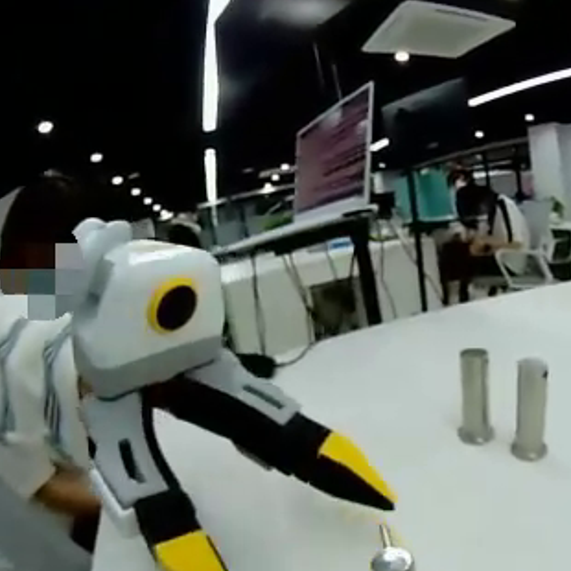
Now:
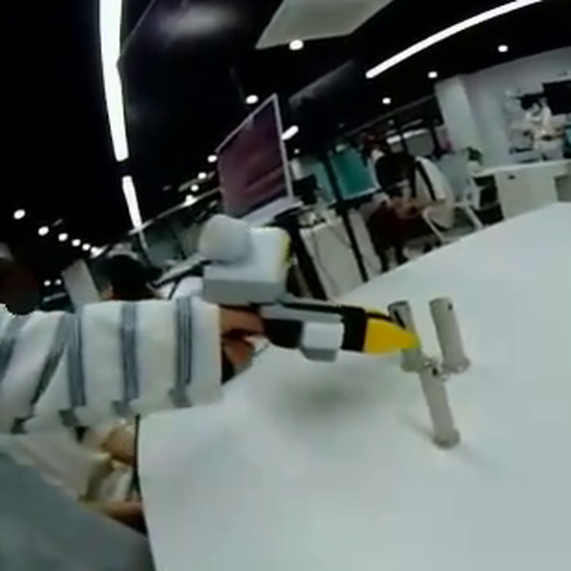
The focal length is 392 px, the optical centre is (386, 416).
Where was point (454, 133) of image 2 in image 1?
[539, 180]
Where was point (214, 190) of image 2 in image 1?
[293, 183]
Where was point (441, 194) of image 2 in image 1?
[518, 237]
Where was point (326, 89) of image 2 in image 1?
[425, 104]
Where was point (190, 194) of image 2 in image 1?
[269, 182]
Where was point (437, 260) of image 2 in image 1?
[514, 307]
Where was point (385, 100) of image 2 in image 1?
[478, 133]
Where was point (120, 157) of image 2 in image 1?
[207, 128]
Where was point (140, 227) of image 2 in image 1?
[214, 202]
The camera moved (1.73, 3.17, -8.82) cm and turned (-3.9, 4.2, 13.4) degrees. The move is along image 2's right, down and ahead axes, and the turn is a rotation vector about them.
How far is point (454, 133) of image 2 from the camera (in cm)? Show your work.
Same point in image 1: (539, 180)
Lens distortion: too large to triangulate
Depth by eye ≈ 477.4 cm
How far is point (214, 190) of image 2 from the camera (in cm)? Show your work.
Same point in image 1: (293, 183)
Lens distortion: too large to triangulate
Depth by eye ≈ 424.2 cm
